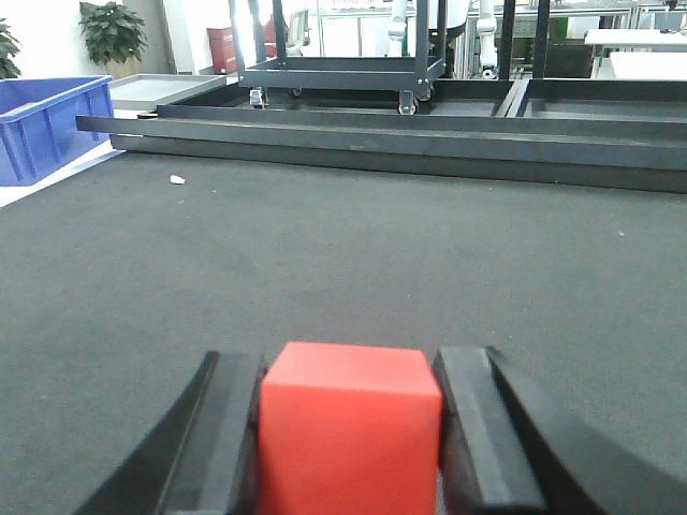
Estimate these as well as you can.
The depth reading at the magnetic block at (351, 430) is 0.099 metres.
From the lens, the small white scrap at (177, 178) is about 1.088 metres away.
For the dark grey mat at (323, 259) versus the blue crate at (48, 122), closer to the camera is the dark grey mat.
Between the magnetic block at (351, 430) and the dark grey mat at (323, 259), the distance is 0.667 metres.
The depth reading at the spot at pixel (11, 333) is 0.644 metres.
